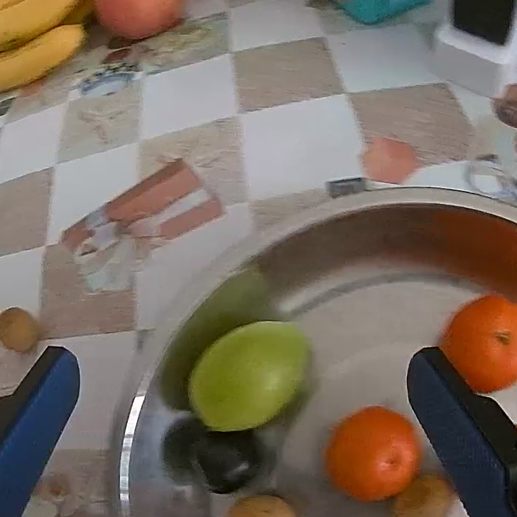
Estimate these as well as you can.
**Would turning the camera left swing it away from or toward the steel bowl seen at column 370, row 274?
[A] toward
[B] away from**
B

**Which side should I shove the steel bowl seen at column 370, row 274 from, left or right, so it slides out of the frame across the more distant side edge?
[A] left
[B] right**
B

